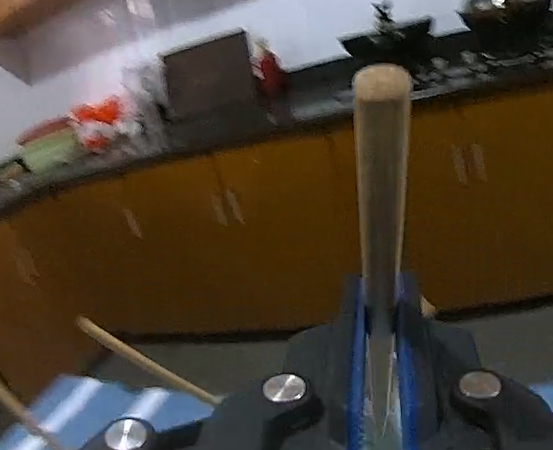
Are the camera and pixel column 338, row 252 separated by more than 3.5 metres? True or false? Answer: False
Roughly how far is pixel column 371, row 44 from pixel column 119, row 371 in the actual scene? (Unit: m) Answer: 1.53
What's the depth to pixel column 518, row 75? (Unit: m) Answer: 1.21
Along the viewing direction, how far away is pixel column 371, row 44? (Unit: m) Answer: 1.48
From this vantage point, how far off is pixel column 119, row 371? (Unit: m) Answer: 1.93
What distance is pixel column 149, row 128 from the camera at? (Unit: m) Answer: 2.19
